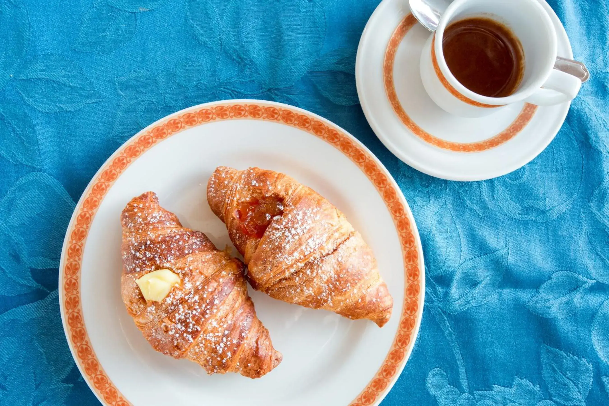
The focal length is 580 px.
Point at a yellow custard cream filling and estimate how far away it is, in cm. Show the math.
Location: (157, 284)
Edge pixels: (141, 291), (178, 275)
Span in pixels = √((178 - 141)² + (291 - 275)²) = 40 px
Physical span ≈ 2.0 cm
Distance = focal length × physical span / span in pixels = 580 × 2.0 / 40 = 29.0 cm
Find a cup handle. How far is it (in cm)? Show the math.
Location: (556, 89)
Edge pixels: (528, 102), (580, 79)
Span in pixels = √((580 - 528)² + (102 - 79)²) = 57 px
Physical span ≈ 2.9 cm
Distance = focal length × physical span / span in pixels = 580 × 2.9 / 57 = 29.5 cm
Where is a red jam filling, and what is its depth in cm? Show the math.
Location: (258, 215)
Edge pixels: (241, 226), (280, 201)
Span in pixels = √((280 - 241)² + (226 - 201)²) = 46 px
Physical span ≈ 2.4 cm
Distance = focal length × physical span / span in pixels = 580 × 2.4 / 46 = 30.3 cm
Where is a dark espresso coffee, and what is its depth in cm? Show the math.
Location: (484, 56)
Edge pixels: (449, 25), (517, 86)
Span in pixels = √((517 - 449)² + (86 - 25)²) = 91 px
Physical span ≈ 5.1 cm
Distance = focal length × physical span / span in pixels = 580 × 5.1 / 91 = 32.5 cm
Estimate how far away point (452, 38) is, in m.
0.324
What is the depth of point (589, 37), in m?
0.353
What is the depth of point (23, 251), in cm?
33.5
